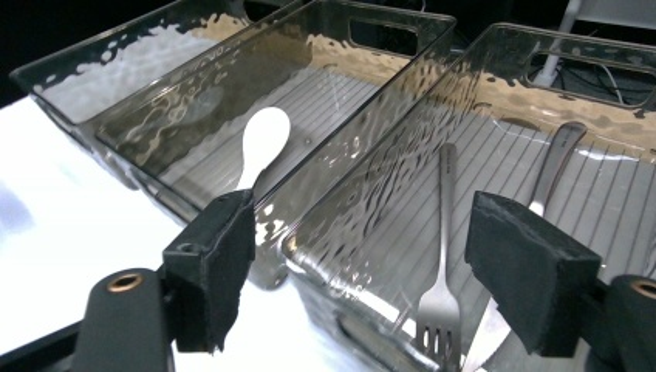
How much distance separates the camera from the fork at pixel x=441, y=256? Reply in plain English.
Close to 0.218 meters.
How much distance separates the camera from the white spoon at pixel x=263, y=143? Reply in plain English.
Close to 0.299 meters.
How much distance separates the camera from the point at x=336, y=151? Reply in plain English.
Close to 0.210 meters.
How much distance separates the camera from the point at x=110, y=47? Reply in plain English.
Close to 0.371 meters.
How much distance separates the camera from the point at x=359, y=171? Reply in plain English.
Close to 0.188 meters.
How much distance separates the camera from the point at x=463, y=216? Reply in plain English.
Close to 0.239 meters.
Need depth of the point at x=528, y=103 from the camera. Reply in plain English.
Roughly 0.289 meters from the viewpoint.
